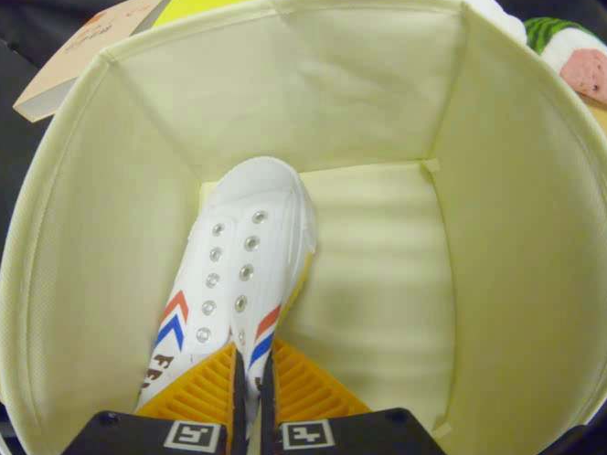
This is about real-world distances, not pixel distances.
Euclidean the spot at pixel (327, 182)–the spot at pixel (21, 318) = 222mm
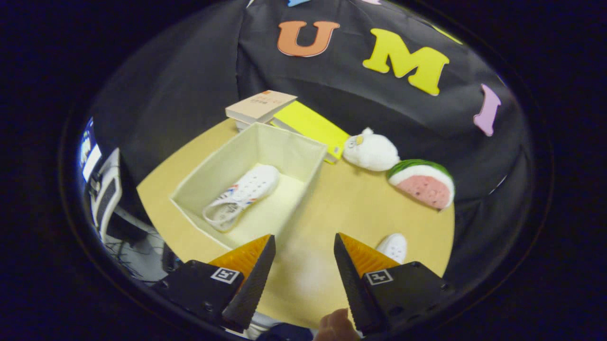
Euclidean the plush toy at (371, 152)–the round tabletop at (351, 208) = 212mm
